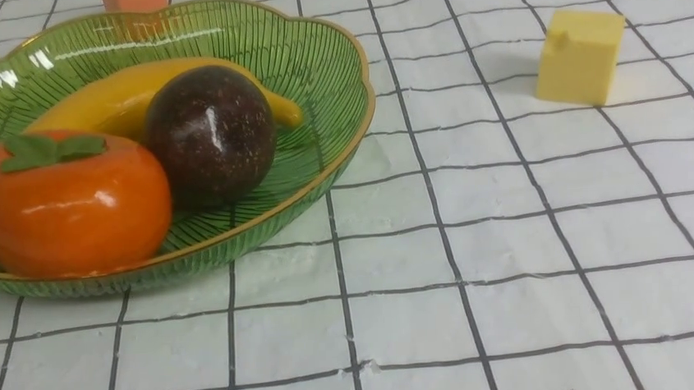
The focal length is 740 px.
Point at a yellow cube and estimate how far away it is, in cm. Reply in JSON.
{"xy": [585, 33], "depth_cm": 36.4}
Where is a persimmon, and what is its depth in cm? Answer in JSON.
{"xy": [71, 193], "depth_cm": 28.6}
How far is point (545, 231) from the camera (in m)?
0.320
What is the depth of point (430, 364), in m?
0.276
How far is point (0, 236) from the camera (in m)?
0.292
